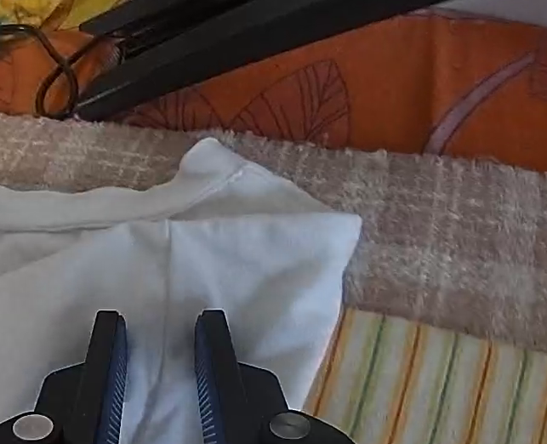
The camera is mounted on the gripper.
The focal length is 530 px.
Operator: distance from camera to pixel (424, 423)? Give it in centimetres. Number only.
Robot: 11.1
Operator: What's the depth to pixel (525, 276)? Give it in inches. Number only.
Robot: 5.0
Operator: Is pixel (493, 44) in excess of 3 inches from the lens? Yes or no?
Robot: yes
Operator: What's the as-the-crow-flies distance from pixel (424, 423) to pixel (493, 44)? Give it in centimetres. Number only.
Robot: 13.5
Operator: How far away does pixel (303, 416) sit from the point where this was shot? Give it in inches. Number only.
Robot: 3.4
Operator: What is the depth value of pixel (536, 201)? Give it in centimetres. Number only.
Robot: 13.7
